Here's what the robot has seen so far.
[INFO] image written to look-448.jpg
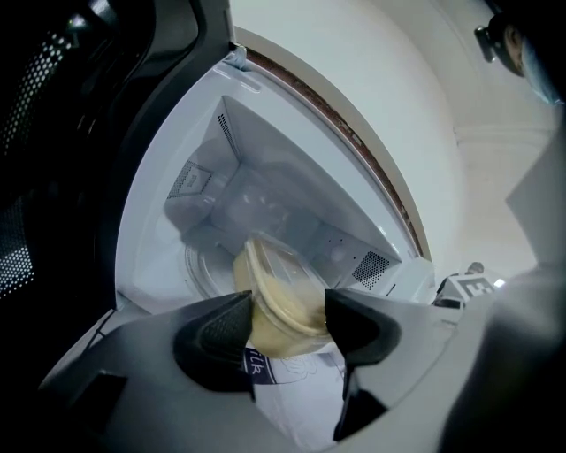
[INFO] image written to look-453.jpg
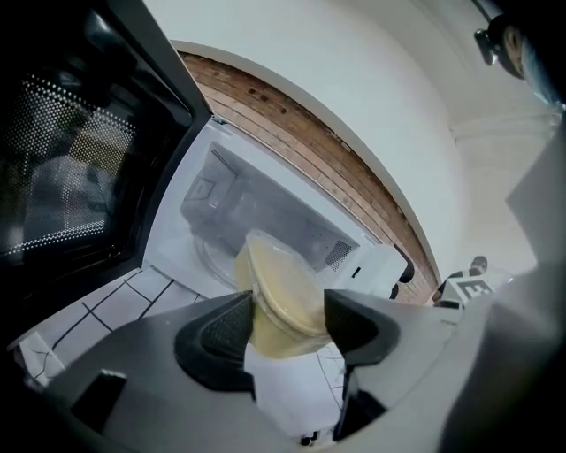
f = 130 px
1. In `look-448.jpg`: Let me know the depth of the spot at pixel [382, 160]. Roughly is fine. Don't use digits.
fifty-three centimetres
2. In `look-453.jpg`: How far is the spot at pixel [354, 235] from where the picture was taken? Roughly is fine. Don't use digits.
twenty-one centimetres
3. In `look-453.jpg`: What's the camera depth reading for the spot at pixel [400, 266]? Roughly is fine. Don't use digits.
twenty-one centimetres
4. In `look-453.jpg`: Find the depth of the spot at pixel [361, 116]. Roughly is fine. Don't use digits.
forty-seven centimetres
